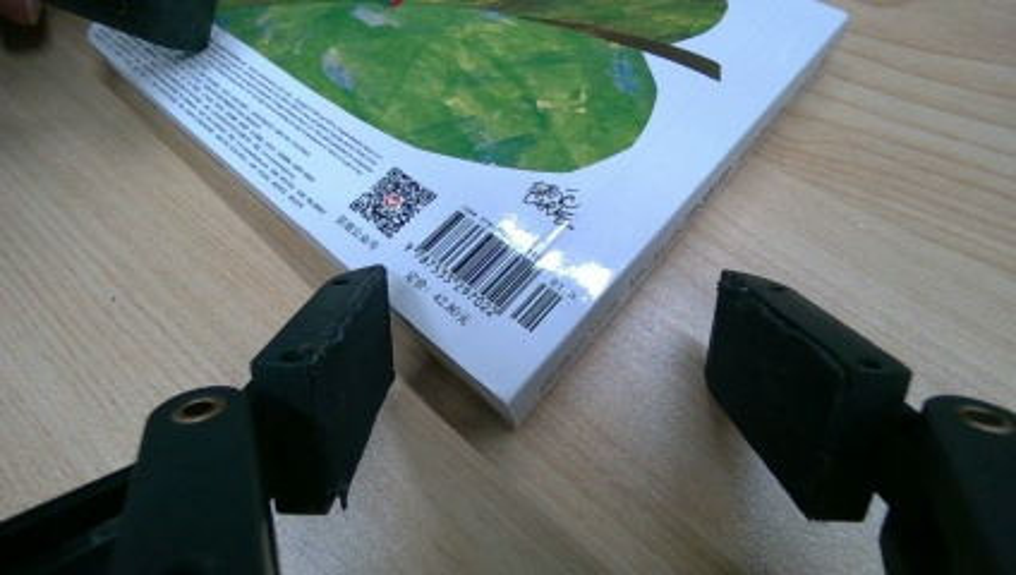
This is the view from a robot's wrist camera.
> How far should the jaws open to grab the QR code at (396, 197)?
1.1 centimeters
